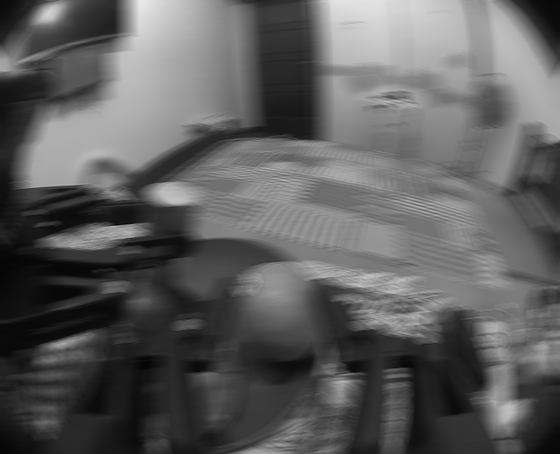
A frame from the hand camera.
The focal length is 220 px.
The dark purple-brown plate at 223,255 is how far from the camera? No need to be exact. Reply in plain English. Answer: Relative to the camera, the dark purple-brown plate at 223,255 sits at a depth of 21 centimetres.
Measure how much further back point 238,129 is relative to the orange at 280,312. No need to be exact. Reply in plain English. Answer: Along the optical axis, point 238,129 is offset behind the orange at 280,312 by 233 centimetres.
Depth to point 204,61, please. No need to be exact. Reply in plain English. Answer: From the lens, point 204,61 is about 152 centimetres away.
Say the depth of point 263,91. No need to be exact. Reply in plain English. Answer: The range from the camera to point 263,91 is 227 centimetres.
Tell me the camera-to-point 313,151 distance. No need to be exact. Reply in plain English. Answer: Point 313,151 appears at a camera distance of 101 centimetres.
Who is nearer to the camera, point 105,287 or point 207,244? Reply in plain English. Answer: In the depth comparison of point 105,287 and point 207,244, the closer one is point 105,287.
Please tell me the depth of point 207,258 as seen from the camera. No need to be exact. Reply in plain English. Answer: Point 207,258 has a depth from the camera of 21 centimetres.
